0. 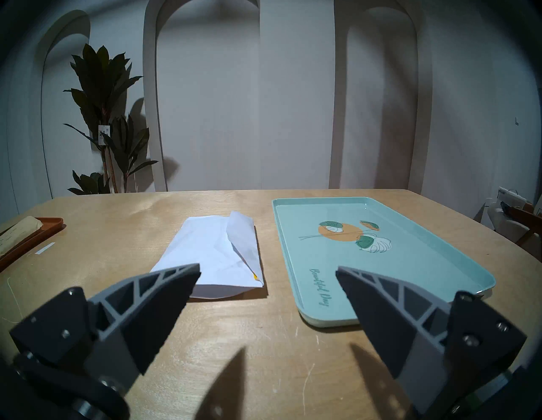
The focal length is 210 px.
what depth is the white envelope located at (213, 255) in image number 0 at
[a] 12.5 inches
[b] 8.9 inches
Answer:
[b] 8.9 inches
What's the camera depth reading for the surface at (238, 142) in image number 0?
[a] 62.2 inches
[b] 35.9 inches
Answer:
[a] 62.2 inches
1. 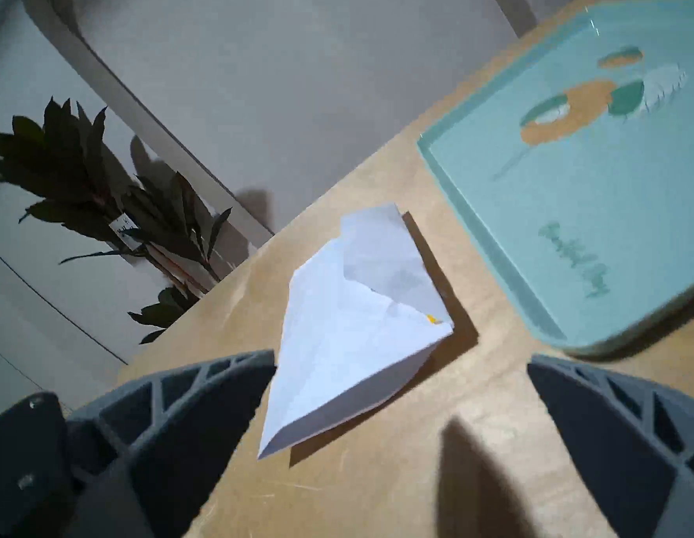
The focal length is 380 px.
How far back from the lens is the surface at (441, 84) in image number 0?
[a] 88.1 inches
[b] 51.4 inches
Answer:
[b] 51.4 inches
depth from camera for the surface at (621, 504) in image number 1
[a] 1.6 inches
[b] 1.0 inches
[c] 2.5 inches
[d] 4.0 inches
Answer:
[c] 2.5 inches
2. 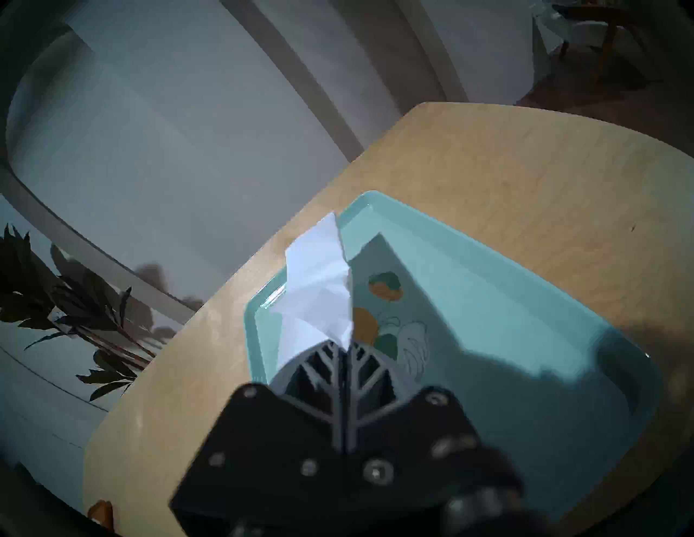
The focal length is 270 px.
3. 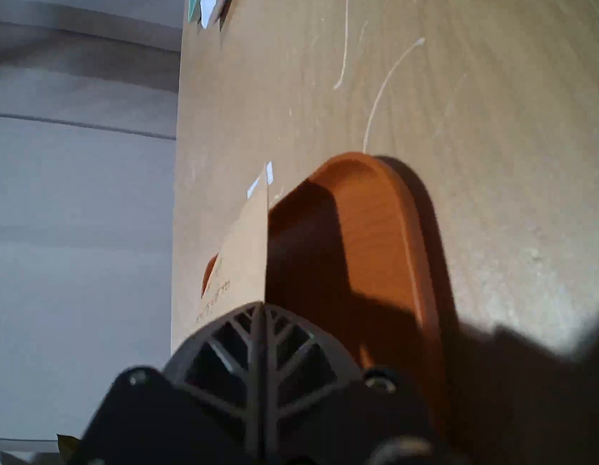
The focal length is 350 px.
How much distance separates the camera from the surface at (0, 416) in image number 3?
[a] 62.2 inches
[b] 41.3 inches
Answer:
[b] 41.3 inches
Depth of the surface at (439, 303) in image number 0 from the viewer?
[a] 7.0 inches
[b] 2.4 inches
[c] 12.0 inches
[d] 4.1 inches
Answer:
[b] 2.4 inches
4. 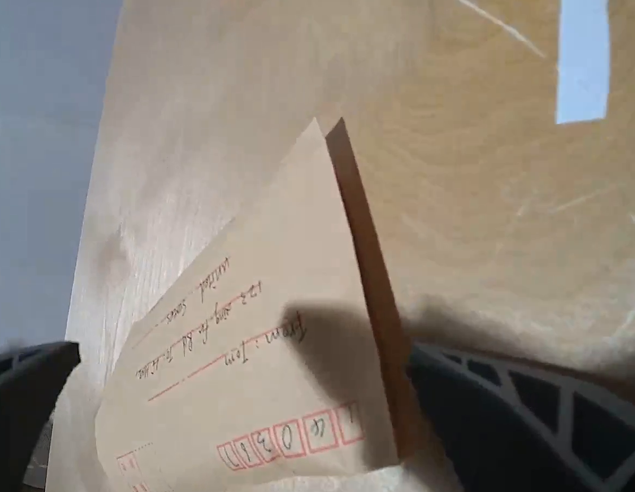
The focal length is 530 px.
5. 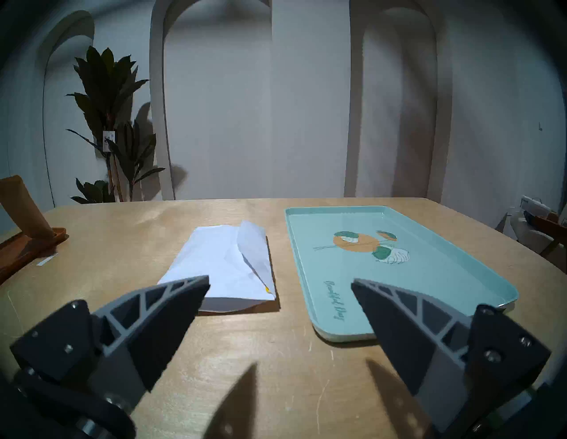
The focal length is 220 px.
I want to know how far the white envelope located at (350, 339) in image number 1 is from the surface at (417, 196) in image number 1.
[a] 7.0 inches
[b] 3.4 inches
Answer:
[a] 7.0 inches
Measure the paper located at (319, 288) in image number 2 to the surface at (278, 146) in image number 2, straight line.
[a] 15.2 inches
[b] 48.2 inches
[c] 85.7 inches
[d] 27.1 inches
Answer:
[b] 48.2 inches
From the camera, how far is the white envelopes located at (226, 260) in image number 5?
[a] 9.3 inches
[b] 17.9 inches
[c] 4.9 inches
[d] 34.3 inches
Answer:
[a] 9.3 inches
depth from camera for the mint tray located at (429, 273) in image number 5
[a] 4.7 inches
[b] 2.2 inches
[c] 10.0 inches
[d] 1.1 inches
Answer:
[c] 10.0 inches
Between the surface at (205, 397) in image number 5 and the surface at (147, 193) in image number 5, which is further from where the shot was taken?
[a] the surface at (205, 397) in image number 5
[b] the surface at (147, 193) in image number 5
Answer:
[b] the surface at (147, 193) in image number 5
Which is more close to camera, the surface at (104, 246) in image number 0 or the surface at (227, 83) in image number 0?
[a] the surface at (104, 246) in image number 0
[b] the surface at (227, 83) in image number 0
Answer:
[a] the surface at (104, 246) in image number 0
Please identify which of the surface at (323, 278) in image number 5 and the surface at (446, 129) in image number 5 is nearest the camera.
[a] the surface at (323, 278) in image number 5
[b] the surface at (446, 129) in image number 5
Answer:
[a] the surface at (323, 278) in image number 5
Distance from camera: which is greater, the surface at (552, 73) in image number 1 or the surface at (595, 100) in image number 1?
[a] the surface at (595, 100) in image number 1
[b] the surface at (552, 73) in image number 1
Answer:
[b] the surface at (552, 73) in image number 1
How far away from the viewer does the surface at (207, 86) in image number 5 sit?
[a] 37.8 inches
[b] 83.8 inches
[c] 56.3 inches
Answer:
[c] 56.3 inches
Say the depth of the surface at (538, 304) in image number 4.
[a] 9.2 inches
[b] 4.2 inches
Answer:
[b] 4.2 inches
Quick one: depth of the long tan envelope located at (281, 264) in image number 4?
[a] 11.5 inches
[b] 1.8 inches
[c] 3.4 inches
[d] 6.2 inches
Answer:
[d] 6.2 inches
